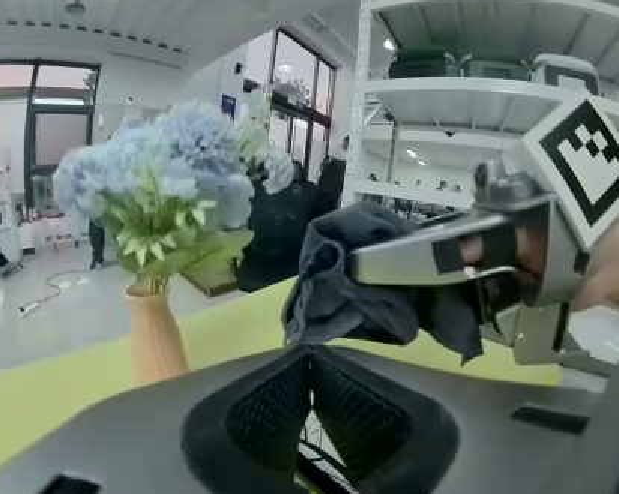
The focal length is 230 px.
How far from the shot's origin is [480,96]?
638 mm

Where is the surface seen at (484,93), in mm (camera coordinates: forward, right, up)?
(603, 638, 545)

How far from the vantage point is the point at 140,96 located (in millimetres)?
2396

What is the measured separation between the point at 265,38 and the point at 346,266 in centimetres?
601.7

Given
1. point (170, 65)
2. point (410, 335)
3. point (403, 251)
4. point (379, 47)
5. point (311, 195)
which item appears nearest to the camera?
point (403, 251)

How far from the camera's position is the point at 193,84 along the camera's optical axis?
2.92 metres

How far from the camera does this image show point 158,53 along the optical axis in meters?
2.29

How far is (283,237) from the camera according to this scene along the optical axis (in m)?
1.63

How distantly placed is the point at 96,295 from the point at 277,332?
7.029ft

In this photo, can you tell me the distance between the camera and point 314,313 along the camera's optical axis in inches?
6.74

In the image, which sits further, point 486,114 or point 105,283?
point 105,283

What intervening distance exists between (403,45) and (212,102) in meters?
3.44

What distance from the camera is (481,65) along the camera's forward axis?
643 millimetres

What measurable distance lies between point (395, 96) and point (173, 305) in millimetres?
2054

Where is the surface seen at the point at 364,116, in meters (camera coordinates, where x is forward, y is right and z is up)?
(0.872, 0.237, 0.557)

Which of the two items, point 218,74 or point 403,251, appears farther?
point 218,74

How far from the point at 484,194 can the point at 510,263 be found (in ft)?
0.19

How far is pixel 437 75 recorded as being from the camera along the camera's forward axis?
2.466ft

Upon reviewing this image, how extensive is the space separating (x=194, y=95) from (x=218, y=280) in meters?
3.14

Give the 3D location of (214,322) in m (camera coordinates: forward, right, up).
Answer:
(0.363, -0.163, -0.130)

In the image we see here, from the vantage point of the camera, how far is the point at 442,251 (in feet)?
0.40

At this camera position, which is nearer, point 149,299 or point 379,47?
point 149,299

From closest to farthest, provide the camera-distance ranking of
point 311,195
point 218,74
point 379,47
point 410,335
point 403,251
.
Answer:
1. point 403,251
2. point 410,335
3. point 311,195
4. point 218,74
5. point 379,47
